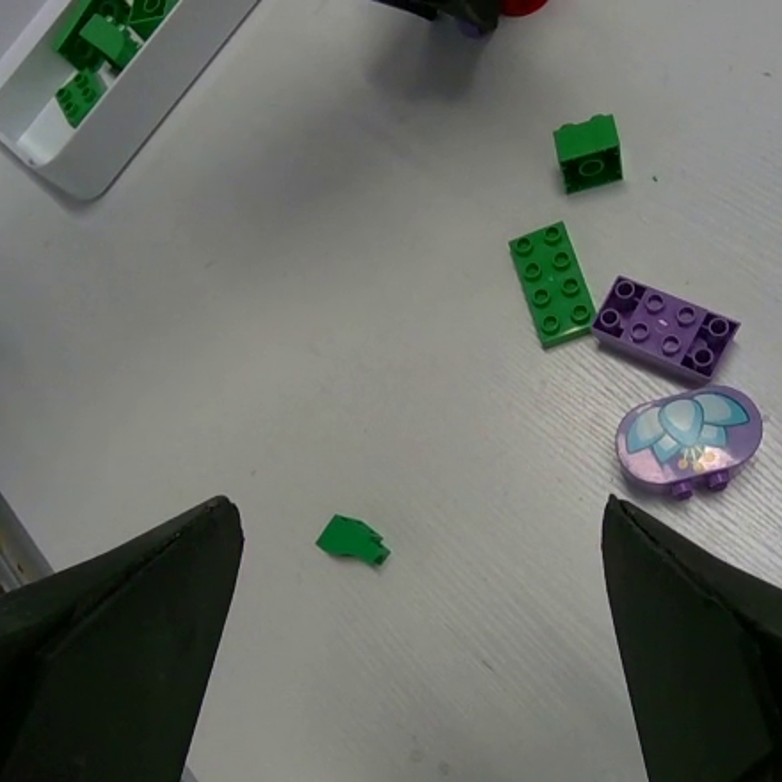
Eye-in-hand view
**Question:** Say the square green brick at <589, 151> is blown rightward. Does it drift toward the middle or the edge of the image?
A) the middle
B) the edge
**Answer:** B) the edge

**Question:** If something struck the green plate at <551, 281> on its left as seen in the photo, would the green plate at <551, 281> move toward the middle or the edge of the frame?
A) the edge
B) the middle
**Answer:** A) the edge

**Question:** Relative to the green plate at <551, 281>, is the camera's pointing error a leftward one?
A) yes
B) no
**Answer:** A) yes

